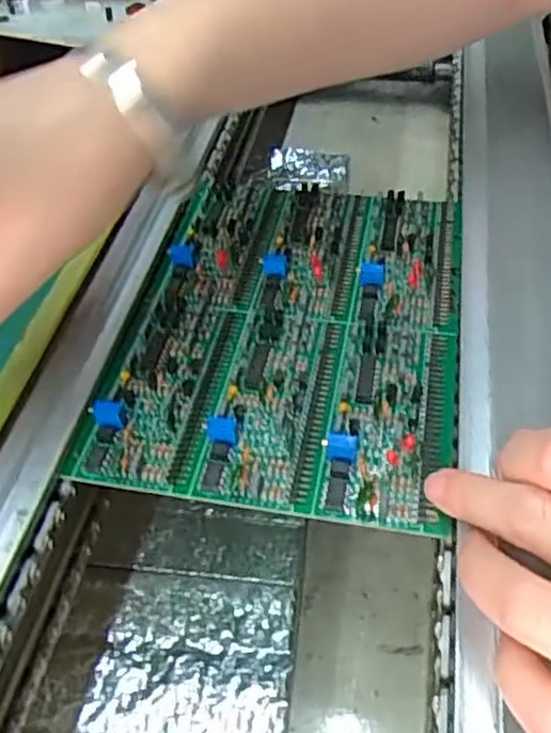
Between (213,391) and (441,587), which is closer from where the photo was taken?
(441,587)

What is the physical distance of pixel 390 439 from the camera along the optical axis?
241 mm

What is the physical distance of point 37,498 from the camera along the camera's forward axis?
23.2 cm

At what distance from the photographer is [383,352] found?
10.47 inches

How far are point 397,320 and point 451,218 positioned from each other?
73 mm

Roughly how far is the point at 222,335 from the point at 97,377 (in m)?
0.049

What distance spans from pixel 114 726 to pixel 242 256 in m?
0.189

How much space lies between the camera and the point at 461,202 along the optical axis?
0.323m

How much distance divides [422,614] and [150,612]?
0.115 m

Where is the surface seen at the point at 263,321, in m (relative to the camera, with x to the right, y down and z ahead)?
(-0.005, -0.018, 0.279)

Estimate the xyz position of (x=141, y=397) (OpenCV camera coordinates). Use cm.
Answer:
(-4.9, 1.1, 26.1)

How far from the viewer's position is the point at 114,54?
0.657 feet

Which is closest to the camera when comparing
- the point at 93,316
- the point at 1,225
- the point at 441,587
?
the point at 1,225

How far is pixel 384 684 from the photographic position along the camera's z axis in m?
0.295

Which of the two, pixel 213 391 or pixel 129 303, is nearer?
pixel 213 391

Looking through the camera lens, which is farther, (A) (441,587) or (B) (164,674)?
(B) (164,674)

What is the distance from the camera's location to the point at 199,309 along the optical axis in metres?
0.285

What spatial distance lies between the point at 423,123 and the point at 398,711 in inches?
17.38

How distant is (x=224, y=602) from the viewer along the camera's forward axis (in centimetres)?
31.1

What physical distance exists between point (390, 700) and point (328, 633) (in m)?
0.035

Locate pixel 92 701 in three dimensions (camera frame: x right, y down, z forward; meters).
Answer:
(-0.070, 0.128, 0.290)

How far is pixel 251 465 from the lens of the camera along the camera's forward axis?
0.240 meters

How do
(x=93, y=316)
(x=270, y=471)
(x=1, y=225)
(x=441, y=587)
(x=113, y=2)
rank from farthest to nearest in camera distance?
(x=113, y=2), (x=93, y=316), (x=270, y=471), (x=441, y=587), (x=1, y=225)
